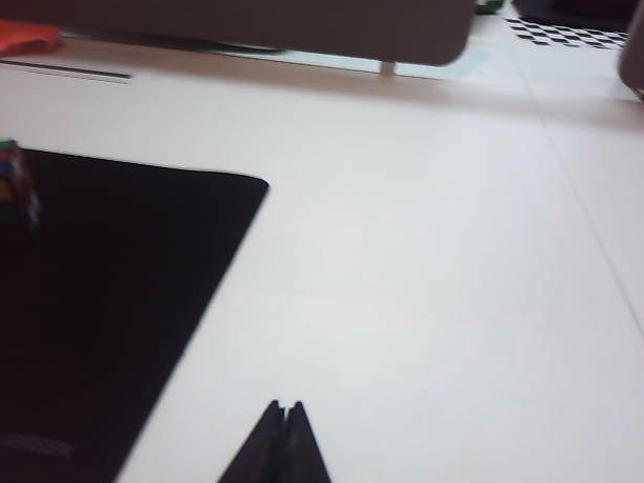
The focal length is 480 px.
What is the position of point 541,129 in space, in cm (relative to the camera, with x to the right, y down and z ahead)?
(25.7, -13.1, 55.5)

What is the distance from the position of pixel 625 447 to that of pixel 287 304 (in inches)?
7.76

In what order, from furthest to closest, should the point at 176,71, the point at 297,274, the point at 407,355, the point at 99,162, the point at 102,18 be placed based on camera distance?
the point at 102,18 → the point at 176,71 → the point at 99,162 → the point at 297,274 → the point at 407,355

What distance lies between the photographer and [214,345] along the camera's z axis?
0.28 meters

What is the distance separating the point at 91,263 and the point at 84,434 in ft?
0.43

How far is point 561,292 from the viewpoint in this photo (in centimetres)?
32.9

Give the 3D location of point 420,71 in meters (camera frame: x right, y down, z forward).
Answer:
(0.146, -0.253, 0.707)

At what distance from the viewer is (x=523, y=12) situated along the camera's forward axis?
1.07 m

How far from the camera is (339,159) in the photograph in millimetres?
471

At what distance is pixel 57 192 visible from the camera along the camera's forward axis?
392 mm

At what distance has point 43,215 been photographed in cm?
36.6

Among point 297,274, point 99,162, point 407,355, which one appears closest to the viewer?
point 407,355

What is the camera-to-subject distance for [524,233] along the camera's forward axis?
384mm

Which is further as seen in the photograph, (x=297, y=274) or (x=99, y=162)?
(x=99, y=162)

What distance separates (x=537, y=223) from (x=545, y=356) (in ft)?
0.49

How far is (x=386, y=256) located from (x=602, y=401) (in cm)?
15.9

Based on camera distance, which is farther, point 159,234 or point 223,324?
point 159,234

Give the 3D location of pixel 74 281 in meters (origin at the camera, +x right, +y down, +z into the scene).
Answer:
(-0.157, 0.025, 0.310)

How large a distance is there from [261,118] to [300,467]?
1.627 feet

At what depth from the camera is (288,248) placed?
352mm

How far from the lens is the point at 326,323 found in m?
0.29

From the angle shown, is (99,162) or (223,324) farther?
(99,162)

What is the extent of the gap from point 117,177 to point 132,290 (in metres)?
0.15
